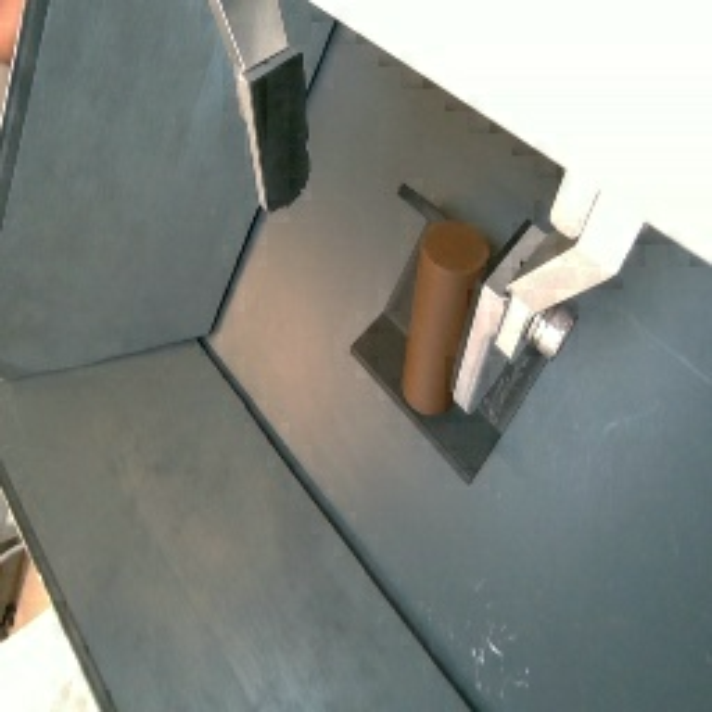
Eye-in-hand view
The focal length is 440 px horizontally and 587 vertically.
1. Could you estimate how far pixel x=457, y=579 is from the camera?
That's 0.351 m.
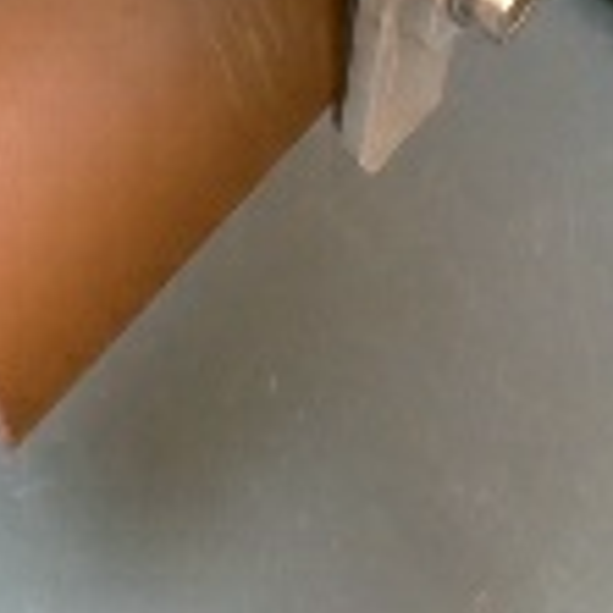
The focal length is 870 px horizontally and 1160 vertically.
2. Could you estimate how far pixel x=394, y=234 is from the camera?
That's 0.231 m.
